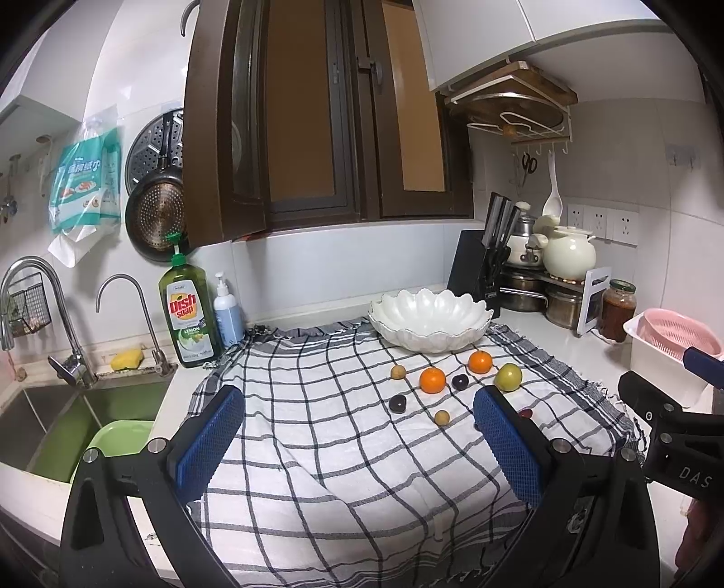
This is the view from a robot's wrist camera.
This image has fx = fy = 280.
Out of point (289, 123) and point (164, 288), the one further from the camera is point (289, 123).
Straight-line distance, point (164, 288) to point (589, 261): ninety-eight centimetres.
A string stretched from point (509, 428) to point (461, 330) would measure fifty-nine centimetres.
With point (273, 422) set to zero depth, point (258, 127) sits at fourteen centimetres.
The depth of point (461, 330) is sixty-three centimetres.
